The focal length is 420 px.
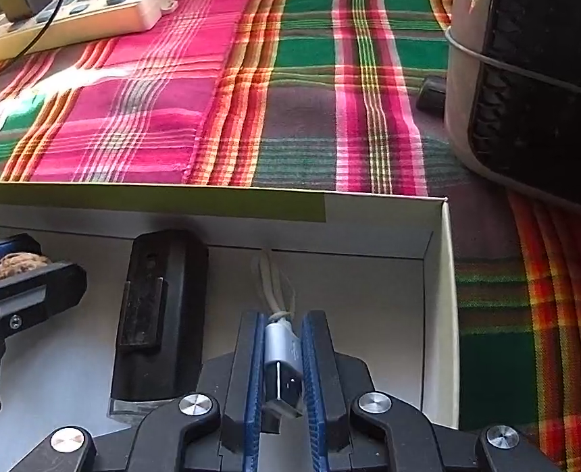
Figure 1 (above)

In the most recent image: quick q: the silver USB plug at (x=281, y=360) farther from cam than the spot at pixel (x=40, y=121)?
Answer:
no
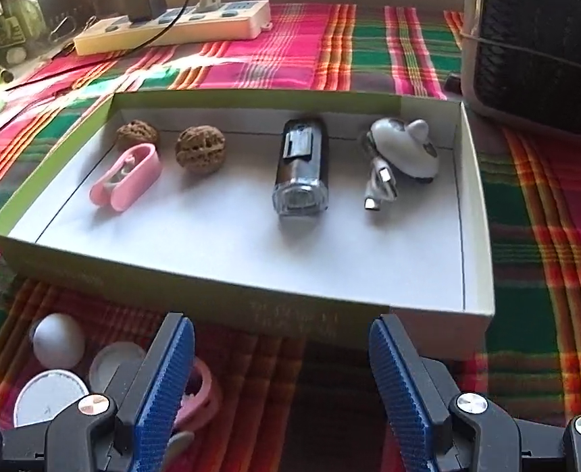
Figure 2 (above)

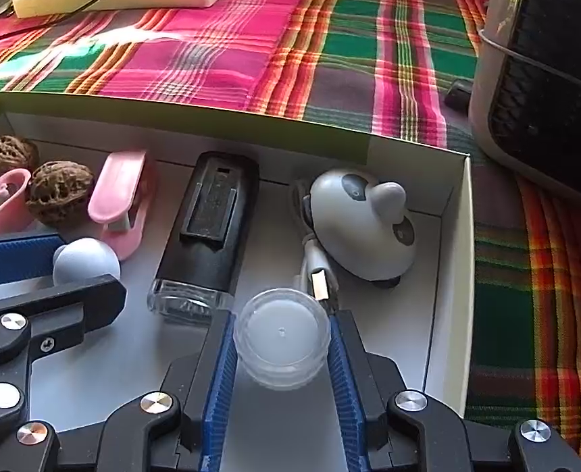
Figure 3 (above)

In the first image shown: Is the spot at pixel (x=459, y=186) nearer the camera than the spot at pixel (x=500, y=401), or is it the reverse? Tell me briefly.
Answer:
I'd say the spot at pixel (x=500, y=401).
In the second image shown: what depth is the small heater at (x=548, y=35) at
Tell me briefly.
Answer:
Its depth is about 19.6 cm.
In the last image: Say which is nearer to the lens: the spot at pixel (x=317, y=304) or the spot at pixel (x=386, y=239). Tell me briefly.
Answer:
That's the spot at pixel (x=317, y=304).
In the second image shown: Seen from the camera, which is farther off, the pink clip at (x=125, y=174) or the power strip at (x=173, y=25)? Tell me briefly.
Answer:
Probably the power strip.
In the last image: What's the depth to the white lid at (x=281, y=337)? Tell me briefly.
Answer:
The white lid at (x=281, y=337) sits about 11.2 cm away.
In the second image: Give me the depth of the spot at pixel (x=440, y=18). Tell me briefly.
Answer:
The depth is 43.5 cm.
